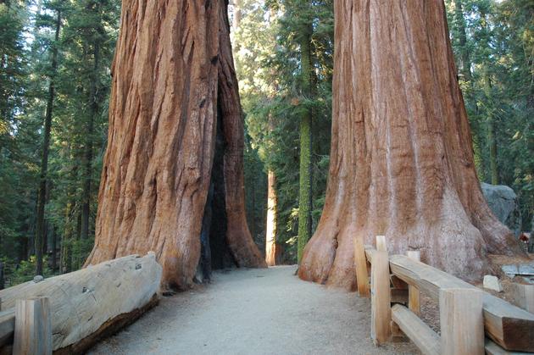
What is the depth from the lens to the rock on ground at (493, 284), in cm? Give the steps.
Opposite edges: (482, 284), (501, 285)
Physical size across the line of sight: about 28.0 cm
Apparent size = sqrt((501 - 482)^2 + (285 - 284)^2) = 19 px
Focal length: about 410 px
Distance from the camera = focal length * physical size / apparent size = 410 * 28.0 / 19 = 604.2 cm
